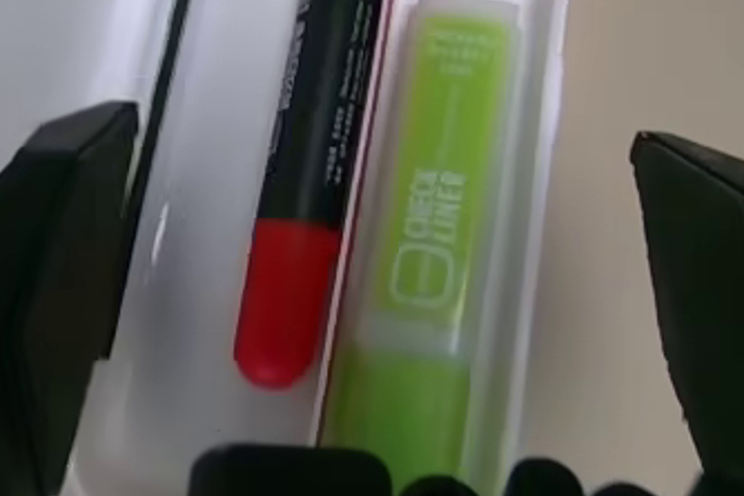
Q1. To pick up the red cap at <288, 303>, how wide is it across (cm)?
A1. The span of the red cap at <288, 303> from edge to edge is 1.6cm.

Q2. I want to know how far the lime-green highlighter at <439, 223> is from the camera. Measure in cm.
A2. In this image, the depth of the lime-green highlighter at <439, 223> is roughly 17.9cm.

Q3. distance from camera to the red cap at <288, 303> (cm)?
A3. From the viewpoint of this photo, the red cap at <288, 303> is 17.8cm away.

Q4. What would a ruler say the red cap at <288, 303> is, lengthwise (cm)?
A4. The actual length of the red cap at <288, 303> is close to 3.4cm.

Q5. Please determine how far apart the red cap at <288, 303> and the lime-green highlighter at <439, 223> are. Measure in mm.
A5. Taking depth into account, the red cap at <288, 303> and the lime-green highlighter at <439, 223> are 35mm apart.

